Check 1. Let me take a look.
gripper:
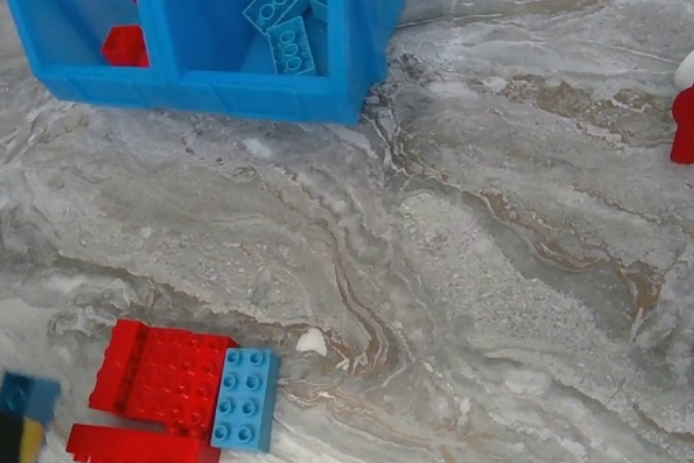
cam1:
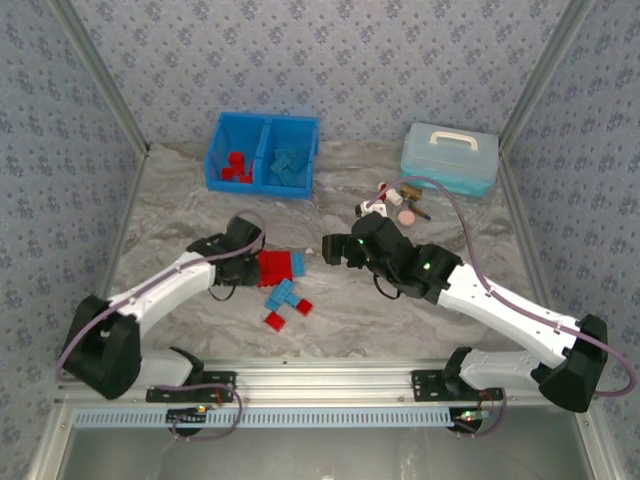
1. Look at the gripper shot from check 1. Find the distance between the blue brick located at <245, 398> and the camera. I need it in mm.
333 mm
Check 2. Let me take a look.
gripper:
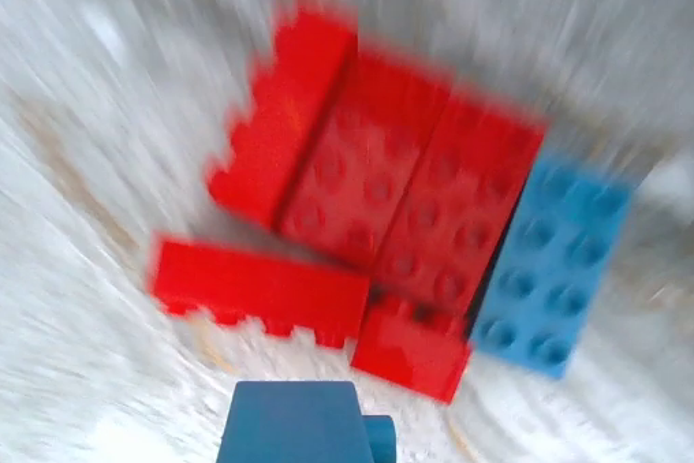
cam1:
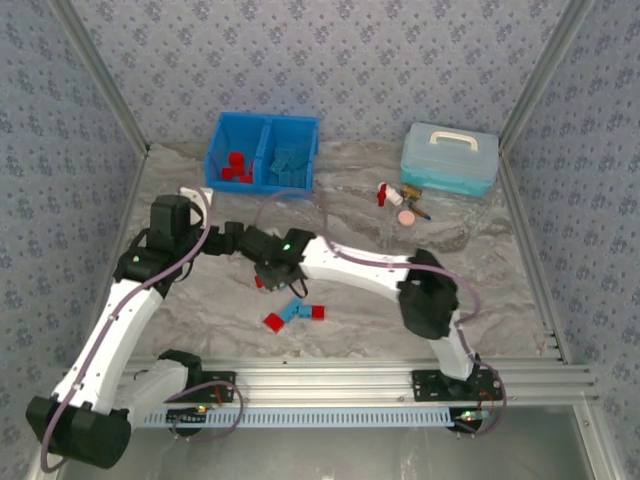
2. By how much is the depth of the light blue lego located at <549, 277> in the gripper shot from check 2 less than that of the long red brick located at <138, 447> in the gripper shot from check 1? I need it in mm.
168 mm
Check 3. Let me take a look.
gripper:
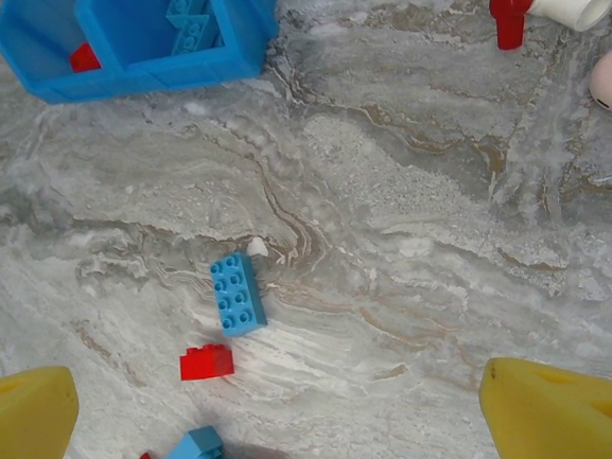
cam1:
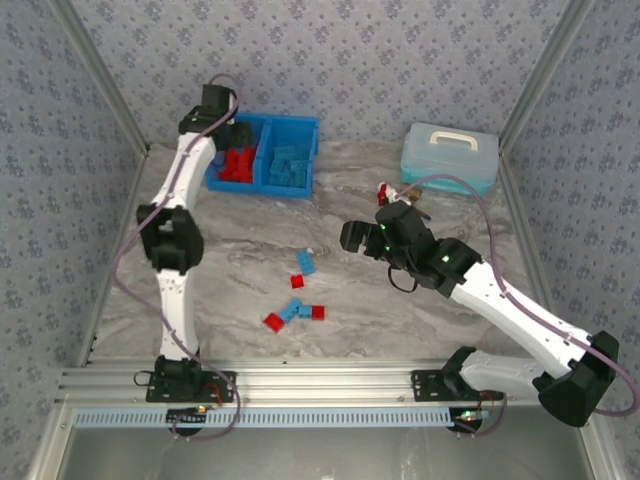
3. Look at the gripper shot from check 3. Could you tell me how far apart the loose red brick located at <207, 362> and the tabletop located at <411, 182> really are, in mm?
212 mm
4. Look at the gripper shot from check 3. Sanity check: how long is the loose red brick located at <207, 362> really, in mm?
43 mm
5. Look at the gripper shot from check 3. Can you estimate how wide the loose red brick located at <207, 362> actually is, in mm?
26 mm
